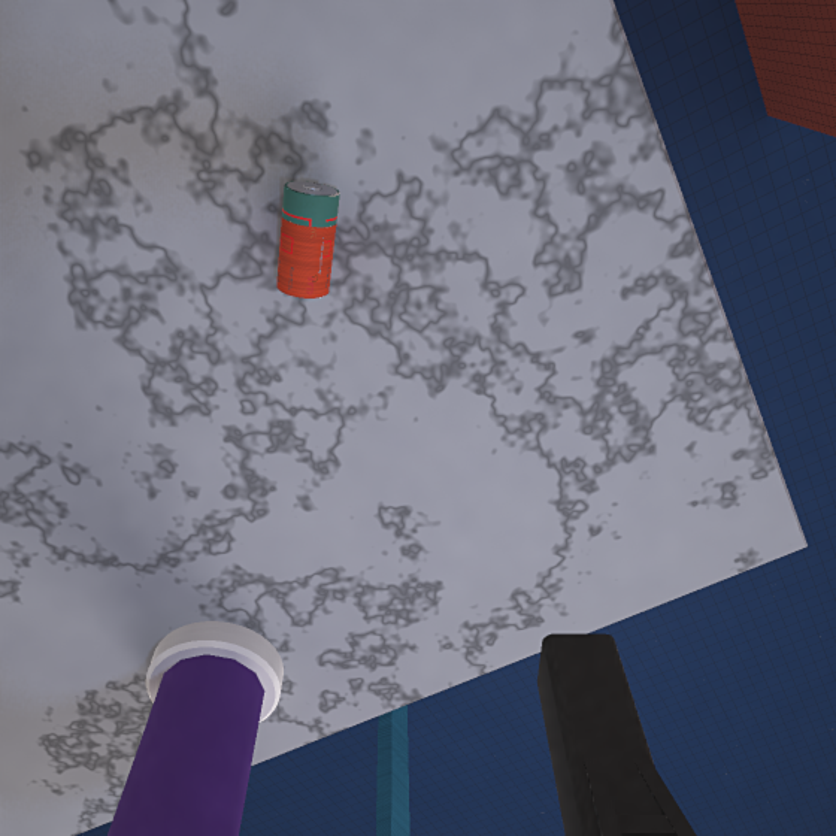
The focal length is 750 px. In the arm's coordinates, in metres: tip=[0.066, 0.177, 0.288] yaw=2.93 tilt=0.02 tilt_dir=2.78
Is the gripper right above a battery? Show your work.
Battery: at (306, 239)
Spot straight below the gripper: (341, 175)
Error right in the picture ~ -0.015 m
Error up in the picture ~ -0.024 m
Picture right, in the arm's axes = (cos(yaw), sin(yaw)) = (cos(2.93), sin(2.93)) = (-0.978, 0.210)
Picture up, in the arm's axes = (-sin(yaw), cos(yaw)) = (-0.210, -0.978)
Move = error right * picture right + error up * picture up = -0.015 * (-0.978, 0.210) + (-0.024) * (-0.210, -0.978) = (0.020, 0.020) m
New position = tip + move = (0.066, 0.177) + (0.020, 0.020) = (0.086, 0.197) m
Distance to move = sqrt(0.020**2 + 0.020**2) = 0.028 m
Lined up (within 0.02 m)? 0.028 >= 0.02, so no
